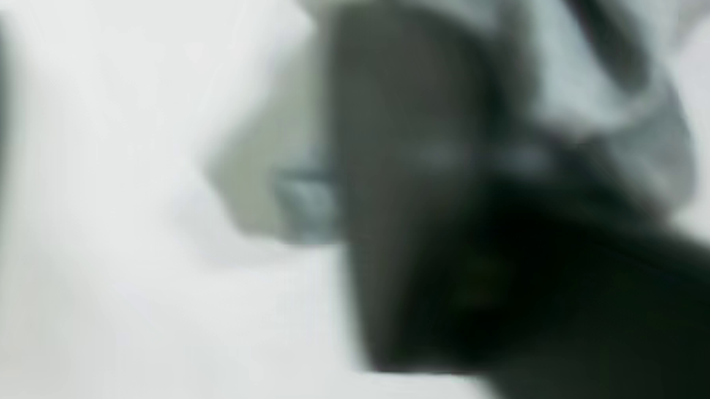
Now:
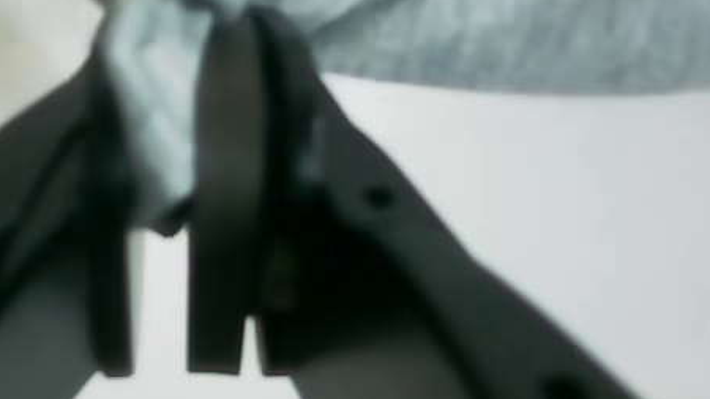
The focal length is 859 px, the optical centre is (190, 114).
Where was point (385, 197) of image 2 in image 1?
on the gripper
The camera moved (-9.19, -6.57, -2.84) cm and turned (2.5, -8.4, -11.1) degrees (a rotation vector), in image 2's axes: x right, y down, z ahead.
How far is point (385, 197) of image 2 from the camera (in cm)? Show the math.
Same point in image 1: it moves with the camera, so can't triangulate
Depth by eye ≈ 8.7 cm
